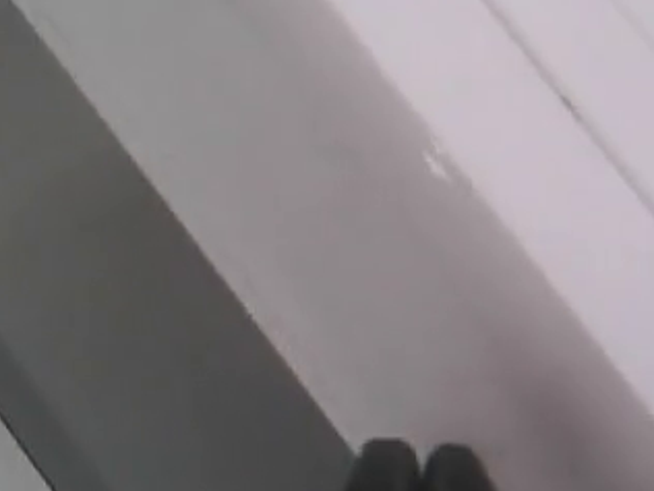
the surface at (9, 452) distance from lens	28.1 centimetres
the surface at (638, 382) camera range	11.7 centimetres
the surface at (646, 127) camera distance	14.4 centimetres
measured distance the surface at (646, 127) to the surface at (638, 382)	4.4 centimetres
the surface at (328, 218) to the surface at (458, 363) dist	2.7 centimetres
